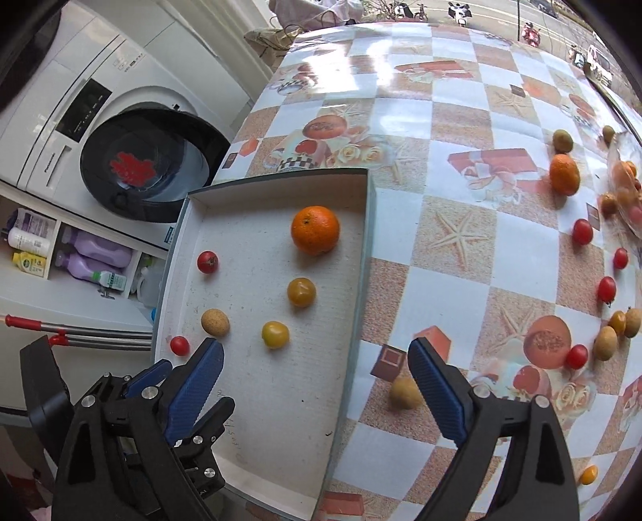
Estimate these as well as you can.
If the photo were rotated 180 degrees, would the yellow tomato at (275, 334) be to the left or right of the longan?
A. right B. left
A
To move the view from the yellow tomato at (275, 334) over to the longan, should the camera pan right or left?
A. left B. right
B
